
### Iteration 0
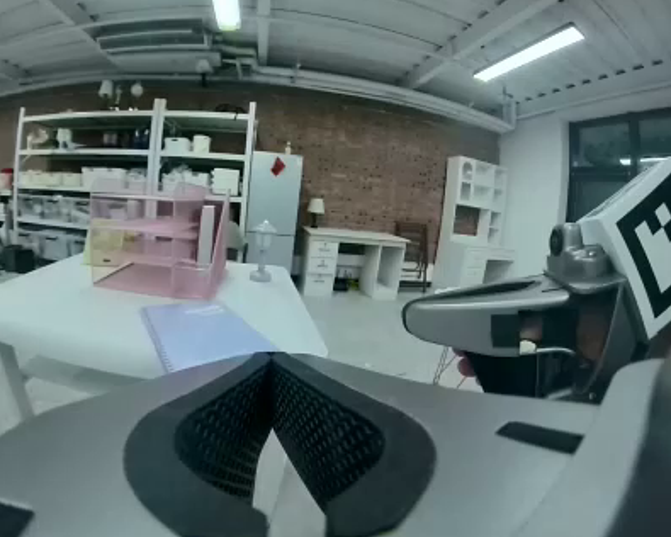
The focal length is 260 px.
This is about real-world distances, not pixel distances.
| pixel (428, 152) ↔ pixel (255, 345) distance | 3.80m |

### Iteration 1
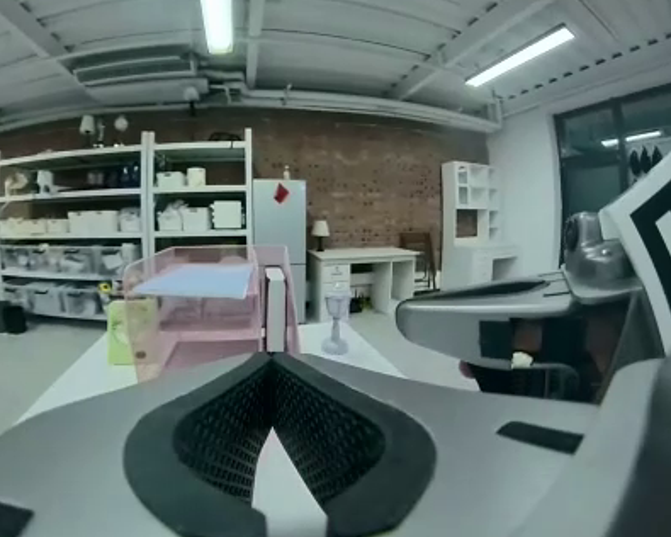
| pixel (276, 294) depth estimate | 0.58m |
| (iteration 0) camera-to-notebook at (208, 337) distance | 0.42m |
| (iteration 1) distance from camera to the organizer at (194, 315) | 0.39m |
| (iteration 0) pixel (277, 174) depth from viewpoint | 2.41m |
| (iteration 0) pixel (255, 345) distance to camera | 0.43m |
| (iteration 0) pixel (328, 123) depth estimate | 2.96m |
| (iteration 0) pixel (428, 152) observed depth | 3.46m |
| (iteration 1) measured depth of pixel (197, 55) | 1.46m |
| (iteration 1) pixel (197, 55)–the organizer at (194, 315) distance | 2.28m |
